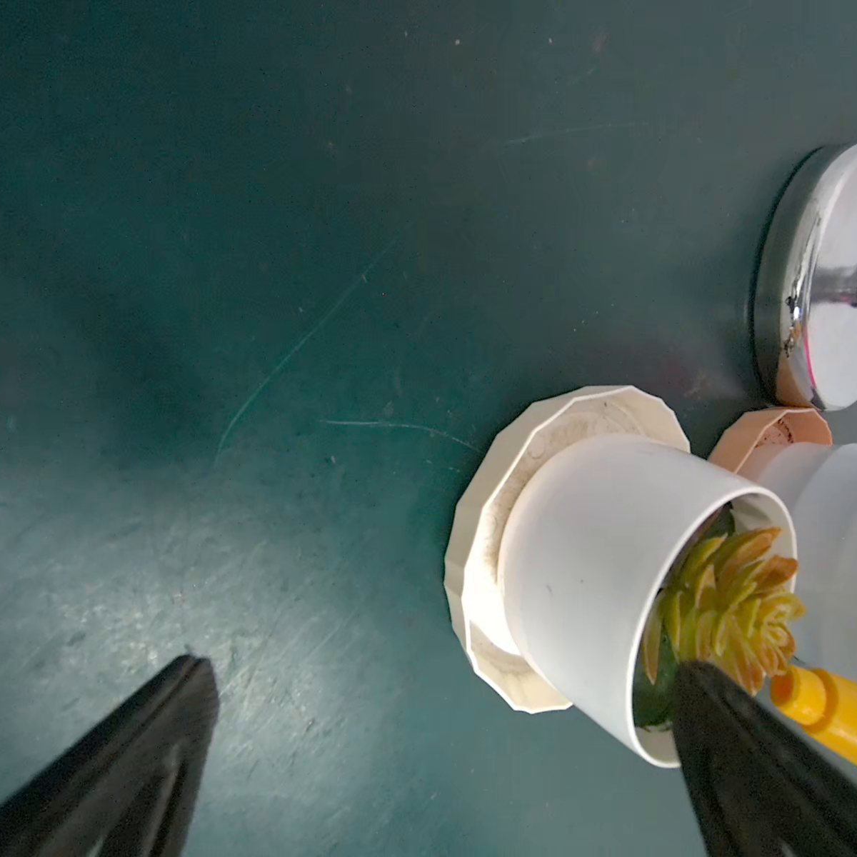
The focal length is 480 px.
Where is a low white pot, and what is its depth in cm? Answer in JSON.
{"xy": [615, 504], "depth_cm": 15.0}
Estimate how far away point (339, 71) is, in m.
0.139
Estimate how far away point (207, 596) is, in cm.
14.6
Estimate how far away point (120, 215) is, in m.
0.119
